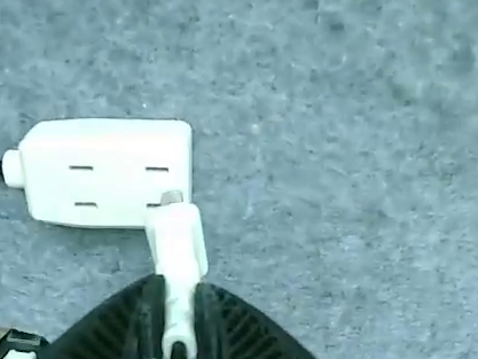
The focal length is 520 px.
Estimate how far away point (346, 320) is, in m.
0.204
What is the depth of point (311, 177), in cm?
17.3
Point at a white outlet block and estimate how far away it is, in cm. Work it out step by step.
Pixel: (102, 170)
Edge pixels: (2, 171), (191, 175)
Size in pixels = sqrt((191 - 2)^2 + (175 - 171)^2) = 189 px
Real size ≈ 5.6 cm
Depth = focal length * real size / size in pixels = 520 * 5.6 / 189 = 15.4 cm
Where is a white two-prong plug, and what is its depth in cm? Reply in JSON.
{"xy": [177, 242], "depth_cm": 14.0}
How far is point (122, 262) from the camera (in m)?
0.185
